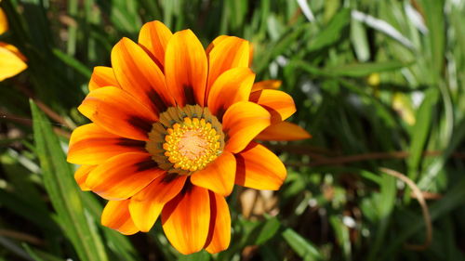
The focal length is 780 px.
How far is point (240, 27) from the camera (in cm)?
37.0
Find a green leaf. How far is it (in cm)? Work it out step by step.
Location: (421, 131)
Edge pixels: (410, 177), (431, 88)
Size in pixels = √((431 - 410)² + (177 - 88)²) = 91 px
Physical size ≈ 4.2 cm
Depth = focal length × physical size / size in pixels = 780 × 4.2 / 91 = 36.0 cm
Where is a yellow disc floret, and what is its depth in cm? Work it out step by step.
Location: (192, 144)
Edge pixels: (165, 150), (219, 137)
Size in pixels = √((219 - 165)² + (150 - 137)²) = 56 px
Physical size ≈ 2.0 cm
Depth = focal length × physical size / size in pixels = 780 × 2.0 / 56 = 27.9 cm
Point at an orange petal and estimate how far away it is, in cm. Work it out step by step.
Location: (118, 112)
Edge pixels: (85, 98), (151, 127)
Size in pixels = √((151 - 85)² + (127 - 98)²) = 72 px
Physical size ≈ 2.3 cm
Depth = focal length × physical size / size in pixels = 780 × 2.3 / 72 = 24.9 cm
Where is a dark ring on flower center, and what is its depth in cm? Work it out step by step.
Location: (185, 139)
Edge pixels: (149, 151), (221, 126)
Size in pixels = √((221 - 149)² + (151 - 126)²) = 76 px
Physical size ≈ 2.7 cm
Depth = focal length × physical size / size in pixels = 780 × 2.7 / 76 = 27.7 cm
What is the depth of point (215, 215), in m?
0.247
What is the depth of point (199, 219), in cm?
24.0
